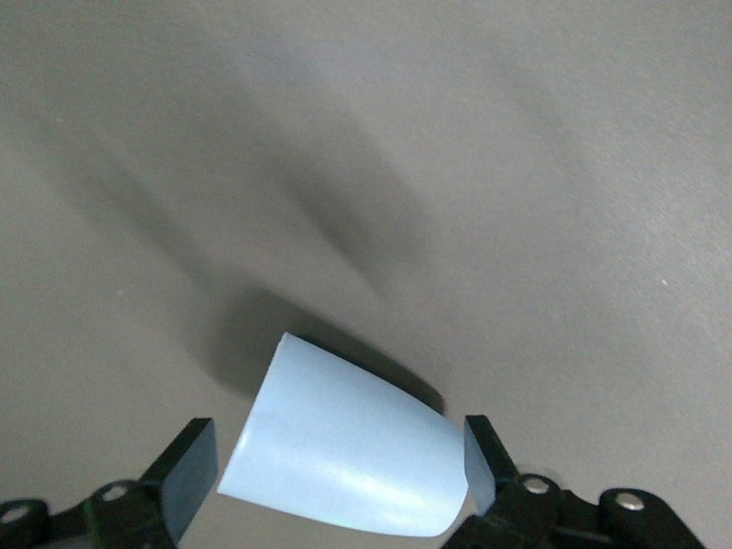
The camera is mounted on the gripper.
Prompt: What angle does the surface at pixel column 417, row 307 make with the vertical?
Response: 90 degrees

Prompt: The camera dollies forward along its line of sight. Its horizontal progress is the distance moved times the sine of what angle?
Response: 26 degrees

